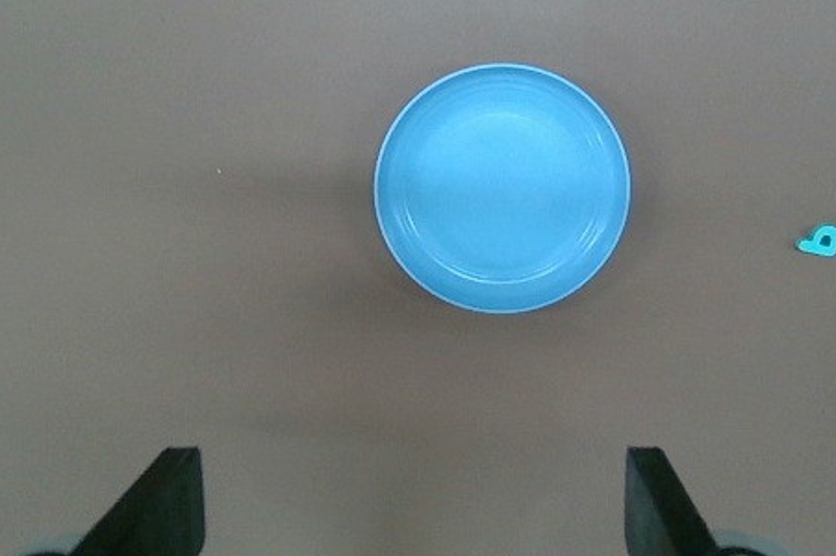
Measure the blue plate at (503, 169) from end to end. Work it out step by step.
Physical size ~ 19.6 cm
Edges: (375, 189), (629, 189)
Apparent size = 629 - 375 = 254 px
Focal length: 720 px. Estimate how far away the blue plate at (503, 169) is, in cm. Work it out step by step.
Depth = focal length * physical size / apparent size = 720 * 19.6 / 254 = 55.6 cm
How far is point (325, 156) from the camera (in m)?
0.570
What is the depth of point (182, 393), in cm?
61.1
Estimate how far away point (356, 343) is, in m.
0.602
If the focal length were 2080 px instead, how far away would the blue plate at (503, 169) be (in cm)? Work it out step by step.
Depth = focal length * physical size / apparent size = 2080 * 19.6 / 254 = 160.5 cm
